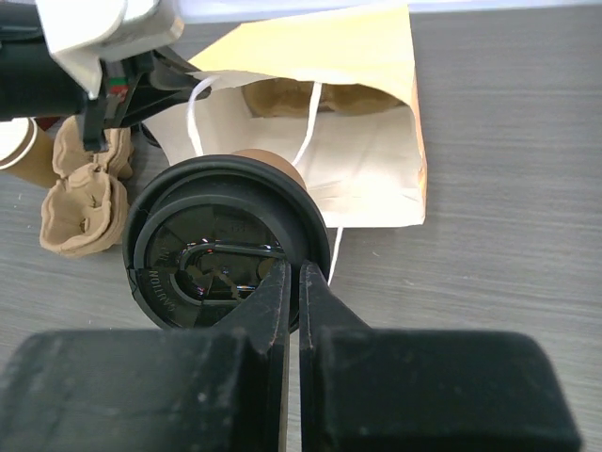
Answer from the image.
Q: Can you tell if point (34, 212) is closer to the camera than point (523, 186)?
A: no
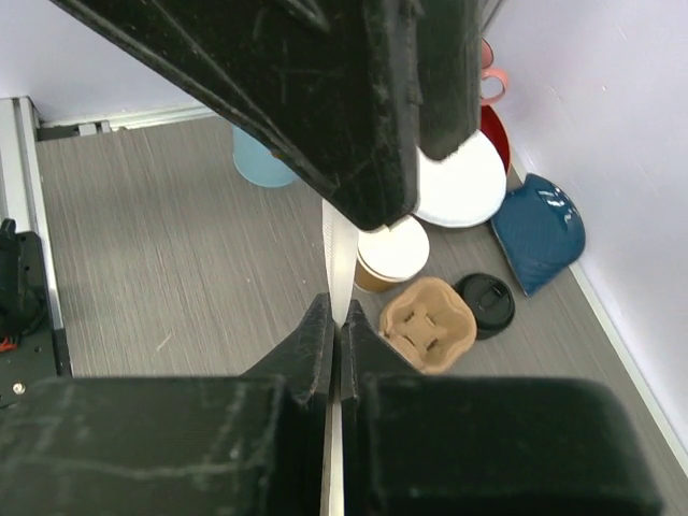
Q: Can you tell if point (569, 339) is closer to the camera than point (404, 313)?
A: no
